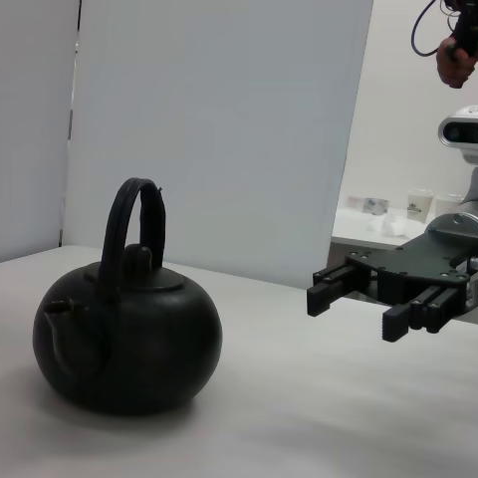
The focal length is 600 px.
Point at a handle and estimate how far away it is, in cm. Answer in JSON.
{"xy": [152, 208], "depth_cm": 44.3}
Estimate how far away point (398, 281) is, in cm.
40.5
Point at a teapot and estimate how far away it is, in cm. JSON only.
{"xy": [128, 333], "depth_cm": 37.5}
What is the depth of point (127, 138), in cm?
87.7
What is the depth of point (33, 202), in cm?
83.6
